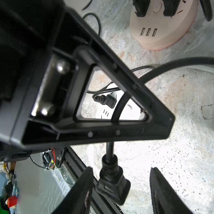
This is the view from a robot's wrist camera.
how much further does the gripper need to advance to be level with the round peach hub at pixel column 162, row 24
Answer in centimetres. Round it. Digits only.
16

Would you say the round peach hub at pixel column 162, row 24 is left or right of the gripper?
right

